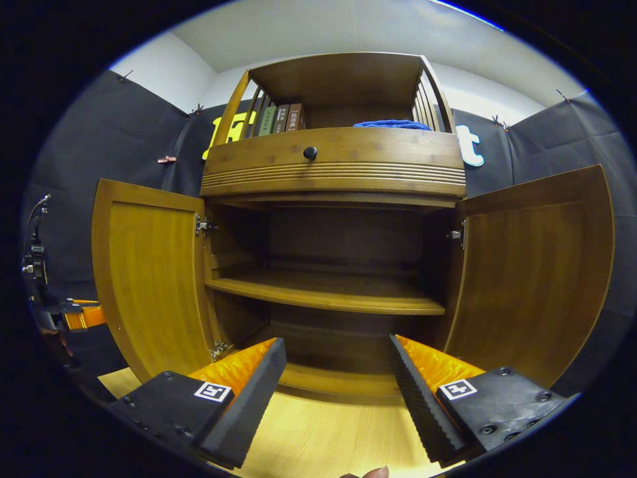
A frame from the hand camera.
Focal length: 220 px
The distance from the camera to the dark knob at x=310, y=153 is 35.1 centimeters.
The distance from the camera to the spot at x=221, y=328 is 47.2 centimeters.
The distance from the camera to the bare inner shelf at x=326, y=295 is 42.1 centimeters.
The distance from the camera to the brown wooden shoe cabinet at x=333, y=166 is 35.7 centimeters.
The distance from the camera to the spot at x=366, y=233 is 70.4 centimeters.
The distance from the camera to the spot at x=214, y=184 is 41.2 centimeters.
